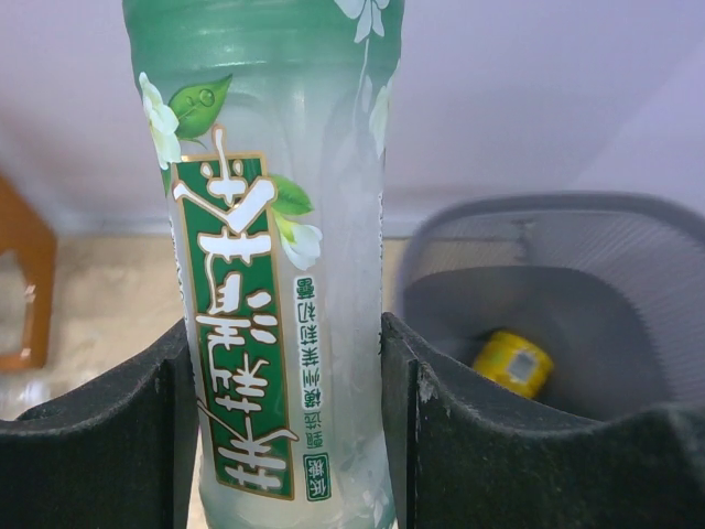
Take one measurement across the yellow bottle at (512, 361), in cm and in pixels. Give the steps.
True size ≈ 7.2 cm
Endpoints: (484, 346), (547, 380)
Size in the image = √((547 - 484)² + (380 - 346)²) = 72 px
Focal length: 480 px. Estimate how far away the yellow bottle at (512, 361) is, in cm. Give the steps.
Depth = focal length × true size / size in the image = 480 × 7.2 / 72 = 48.0 cm
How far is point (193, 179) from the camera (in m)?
0.093
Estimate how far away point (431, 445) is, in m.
0.084
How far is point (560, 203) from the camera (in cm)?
33.8
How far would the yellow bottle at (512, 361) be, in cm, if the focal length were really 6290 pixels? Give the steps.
Depth = focal length × true size / size in the image = 6290 × 7.2 / 72 = 629.0 cm
